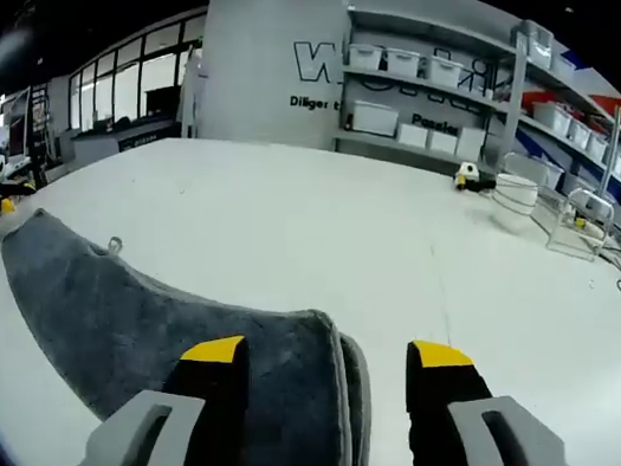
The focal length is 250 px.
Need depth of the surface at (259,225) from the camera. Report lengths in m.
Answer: The surface at (259,225) sits about 0.397 meters away.
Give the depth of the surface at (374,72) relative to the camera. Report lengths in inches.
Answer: 63.3 inches from the camera.
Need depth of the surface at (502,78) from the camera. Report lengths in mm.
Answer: It's 1622 millimeters away.
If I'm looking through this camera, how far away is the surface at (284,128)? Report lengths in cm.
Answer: Estimated at 254.1 centimeters.
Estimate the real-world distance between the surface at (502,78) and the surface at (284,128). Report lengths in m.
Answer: Just about 2.464 meters.
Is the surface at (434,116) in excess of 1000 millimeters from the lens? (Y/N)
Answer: Y
